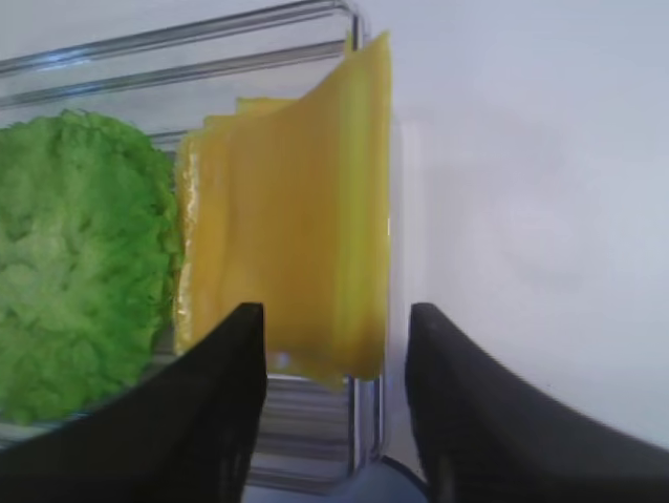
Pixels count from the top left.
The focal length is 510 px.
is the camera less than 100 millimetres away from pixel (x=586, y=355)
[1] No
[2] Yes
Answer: [1]
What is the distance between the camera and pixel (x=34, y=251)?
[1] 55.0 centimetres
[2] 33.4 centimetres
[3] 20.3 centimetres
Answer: [3]
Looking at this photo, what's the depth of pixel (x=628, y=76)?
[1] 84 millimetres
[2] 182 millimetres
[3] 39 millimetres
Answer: [2]
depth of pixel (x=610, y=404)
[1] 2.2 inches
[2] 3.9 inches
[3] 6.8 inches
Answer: [3]
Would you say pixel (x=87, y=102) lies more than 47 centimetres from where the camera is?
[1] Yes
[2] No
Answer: [2]
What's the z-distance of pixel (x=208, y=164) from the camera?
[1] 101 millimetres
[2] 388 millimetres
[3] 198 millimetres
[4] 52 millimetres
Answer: [3]
